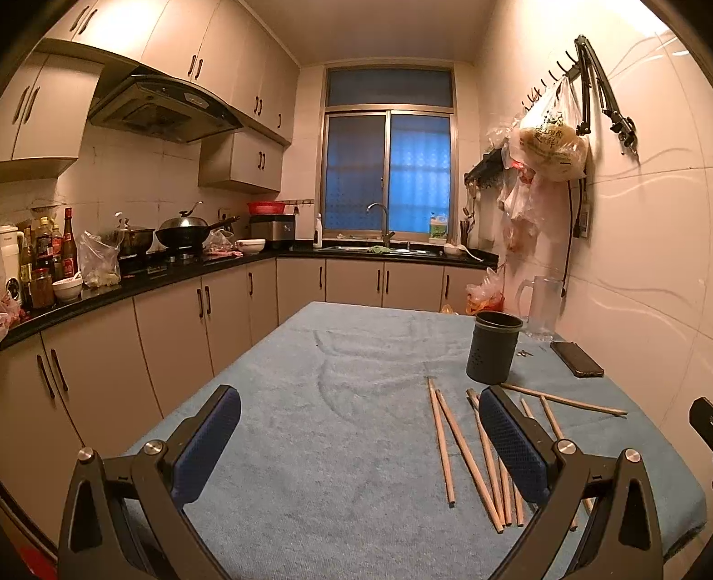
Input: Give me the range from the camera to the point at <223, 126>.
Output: 123.2cm
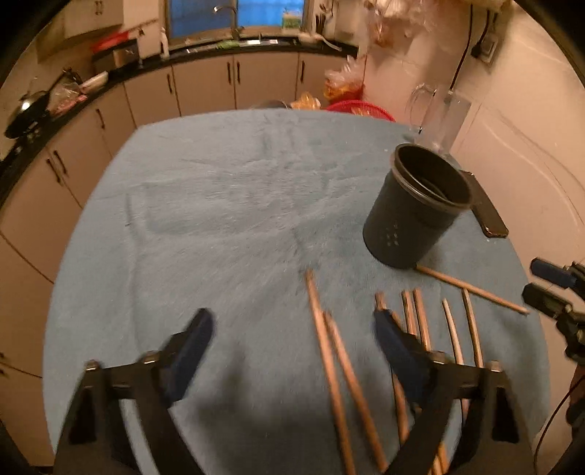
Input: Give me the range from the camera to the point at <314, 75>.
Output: 100.7cm
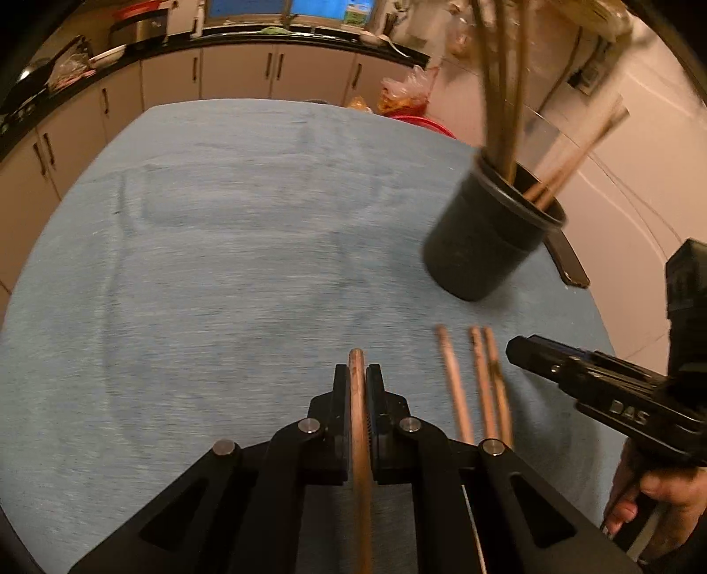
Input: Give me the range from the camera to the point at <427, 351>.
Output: 17.8cm
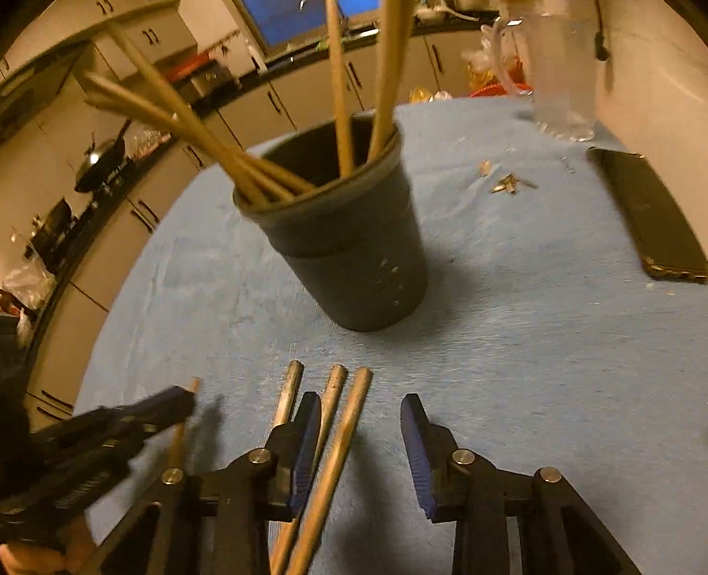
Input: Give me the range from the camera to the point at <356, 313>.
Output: 15.9cm
